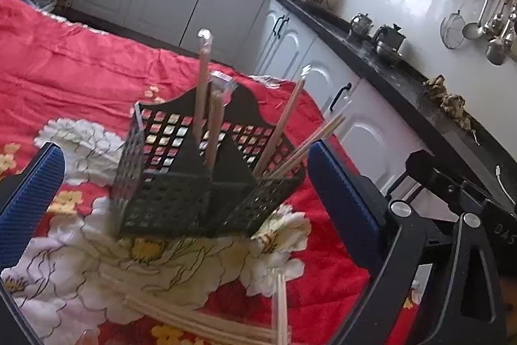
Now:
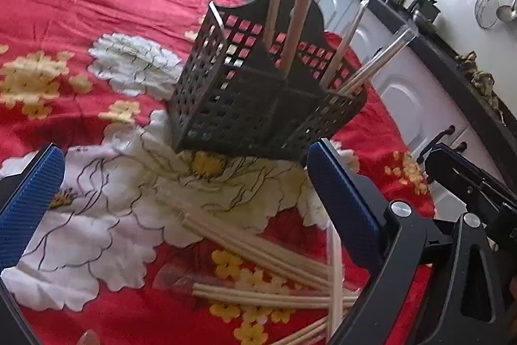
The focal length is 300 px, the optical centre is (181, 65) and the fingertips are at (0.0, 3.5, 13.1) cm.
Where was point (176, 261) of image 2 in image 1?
[118, 337]
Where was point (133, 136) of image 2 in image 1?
[75, 228]
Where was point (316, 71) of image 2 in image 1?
[250, 157]
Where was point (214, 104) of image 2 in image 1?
[147, 196]
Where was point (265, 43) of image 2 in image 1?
[196, 134]
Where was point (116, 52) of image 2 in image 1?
[60, 140]
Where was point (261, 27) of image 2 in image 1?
[191, 119]
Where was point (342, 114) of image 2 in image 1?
[282, 191]
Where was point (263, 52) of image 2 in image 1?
[192, 147]
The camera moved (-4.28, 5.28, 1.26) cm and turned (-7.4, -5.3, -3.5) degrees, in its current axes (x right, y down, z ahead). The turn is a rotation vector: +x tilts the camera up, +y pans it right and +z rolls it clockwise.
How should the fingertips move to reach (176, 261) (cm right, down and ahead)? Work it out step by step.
Match in image 1: (118, 337)
Lens distortion: too large to triangulate
Depth by eye ≈ 18.1 cm
Right of the camera ≈ -0.4 cm
Down from the camera ≈ 14.0 cm
From the fingertips = (right, down, depth) − fingertips = (-0.4, 14.0, 18.1) − (0.0, 3.5, 13.1) = (-0.4, 10.5, 5.0) cm
Would closing now pinch that exact spot? no
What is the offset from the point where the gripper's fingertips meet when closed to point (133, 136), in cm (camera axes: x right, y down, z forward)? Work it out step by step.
Match in image 1: (75, 228)
Lens distortion: too large to triangulate
Depth by eye ≈ 24.6 cm
Right of the camera ≈ -4.0 cm
Down from the camera ≈ 6.0 cm
From the fingertips = (right, down, depth) − fingertips = (-4.0, 6.0, 24.6) − (0.0, 3.5, 13.1) = (-4.0, 2.5, 11.5) cm
Would closing now pinch that exact spot? no
